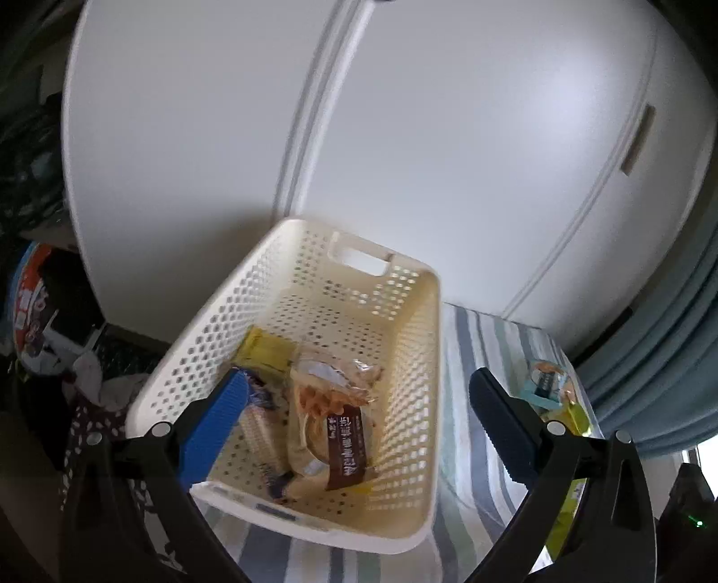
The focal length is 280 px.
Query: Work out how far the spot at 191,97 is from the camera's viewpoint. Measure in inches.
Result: roughly 8.7 in
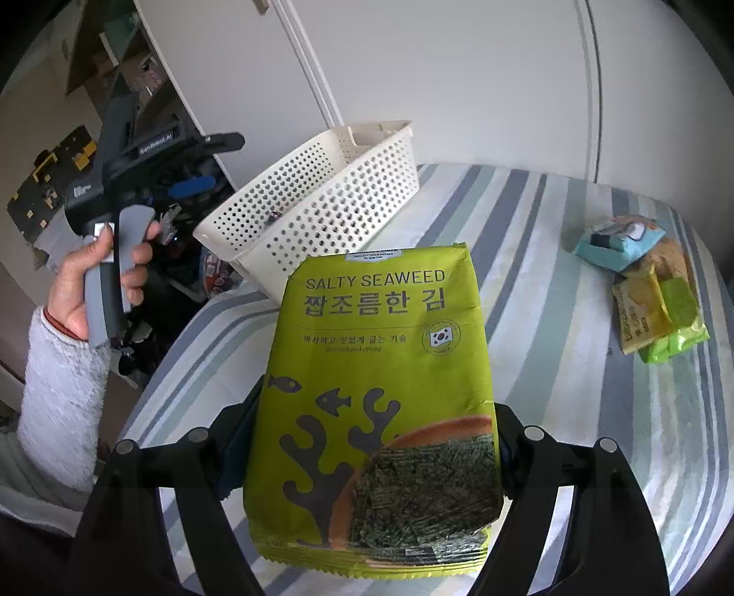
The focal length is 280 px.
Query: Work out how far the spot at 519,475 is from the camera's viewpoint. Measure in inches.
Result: roughly 2.4 in
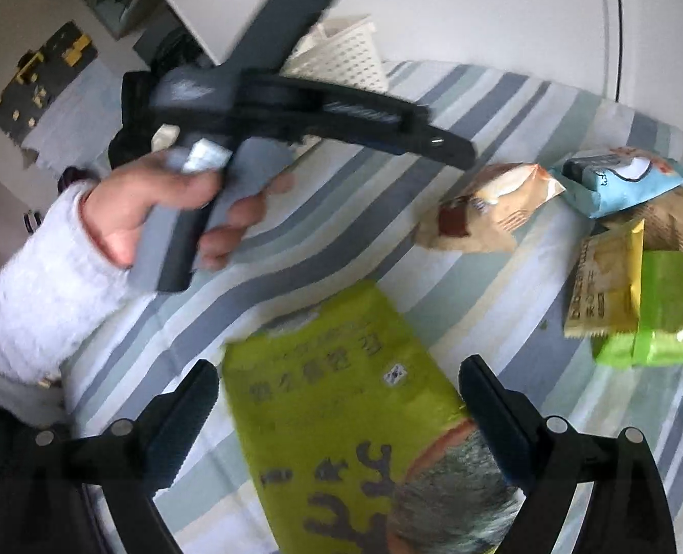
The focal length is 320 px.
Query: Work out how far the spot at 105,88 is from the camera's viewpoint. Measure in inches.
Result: roughly 49.4 in
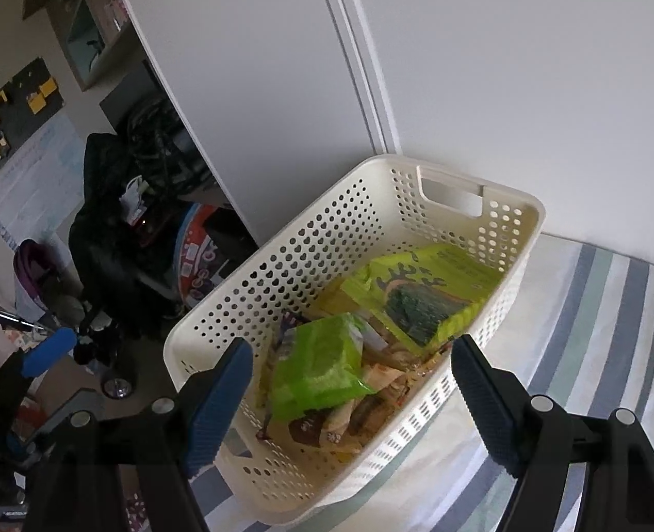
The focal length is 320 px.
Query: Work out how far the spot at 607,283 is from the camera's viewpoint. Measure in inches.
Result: roughly 8.9 in
